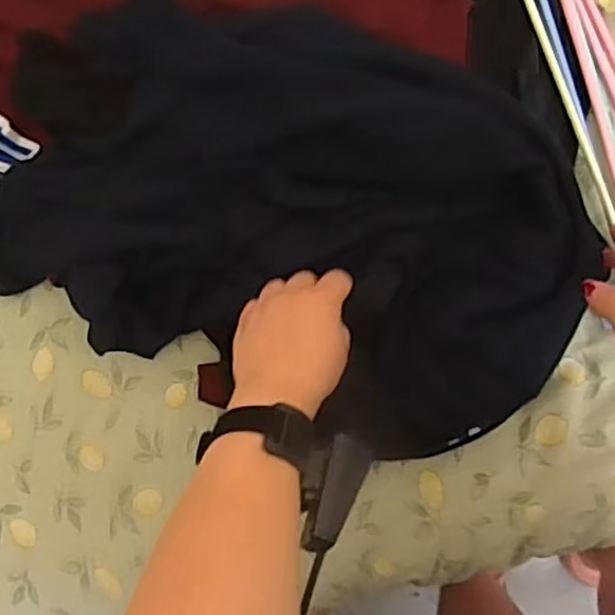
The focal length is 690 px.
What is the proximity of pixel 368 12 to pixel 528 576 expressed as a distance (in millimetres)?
1009

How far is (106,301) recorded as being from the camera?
565 millimetres

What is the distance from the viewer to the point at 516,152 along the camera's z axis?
49.9 cm

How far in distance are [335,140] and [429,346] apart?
17.1cm

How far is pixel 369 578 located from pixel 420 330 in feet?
0.766

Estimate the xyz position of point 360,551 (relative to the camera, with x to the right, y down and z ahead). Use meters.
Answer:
(0.044, 0.202, 0.587)

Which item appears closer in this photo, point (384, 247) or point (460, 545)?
point (384, 247)

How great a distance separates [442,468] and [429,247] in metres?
0.187

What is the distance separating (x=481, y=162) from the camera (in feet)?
1.661

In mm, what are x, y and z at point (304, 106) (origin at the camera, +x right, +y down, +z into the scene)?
(-2, -153, 519)

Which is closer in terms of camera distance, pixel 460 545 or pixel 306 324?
pixel 306 324

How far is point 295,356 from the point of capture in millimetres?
456

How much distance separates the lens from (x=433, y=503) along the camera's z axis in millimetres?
581

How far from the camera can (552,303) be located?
1.670 feet

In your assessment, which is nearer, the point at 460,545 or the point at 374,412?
the point at 374,412

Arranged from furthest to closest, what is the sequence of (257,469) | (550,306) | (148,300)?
(148,300) > (550,306) > (257,469)

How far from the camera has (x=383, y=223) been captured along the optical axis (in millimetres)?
525

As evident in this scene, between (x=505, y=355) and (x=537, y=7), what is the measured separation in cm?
28.8

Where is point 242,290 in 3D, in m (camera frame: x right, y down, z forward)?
(-0.052, -0.014, 0.549)

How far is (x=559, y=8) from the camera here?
1.849 feet

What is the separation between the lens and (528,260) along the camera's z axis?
1.656 ft

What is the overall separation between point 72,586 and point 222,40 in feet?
1.559

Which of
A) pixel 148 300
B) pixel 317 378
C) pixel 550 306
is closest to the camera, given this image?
pixel 317 378
